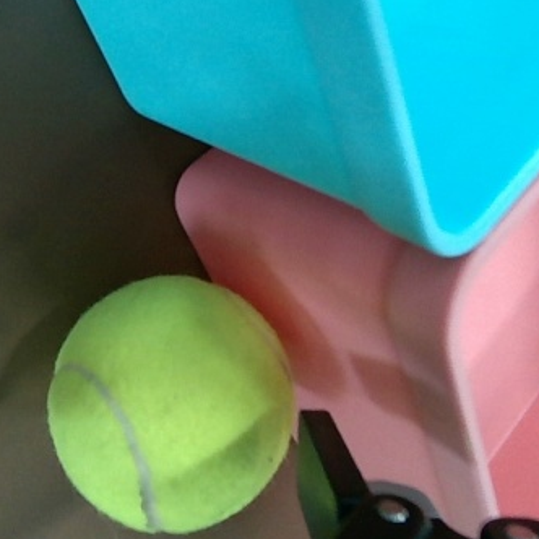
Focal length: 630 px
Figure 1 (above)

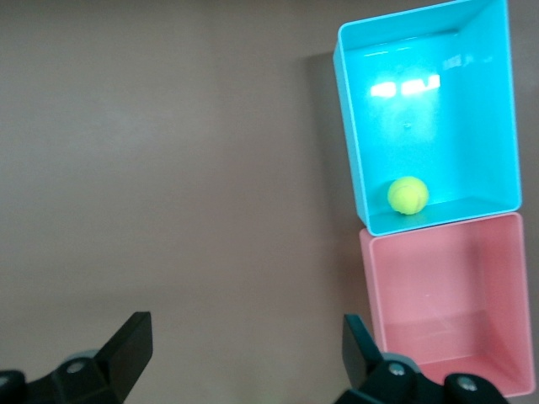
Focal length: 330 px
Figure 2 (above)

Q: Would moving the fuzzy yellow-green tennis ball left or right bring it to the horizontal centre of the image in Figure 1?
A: Right.
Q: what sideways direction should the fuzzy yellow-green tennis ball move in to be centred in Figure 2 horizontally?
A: Left.
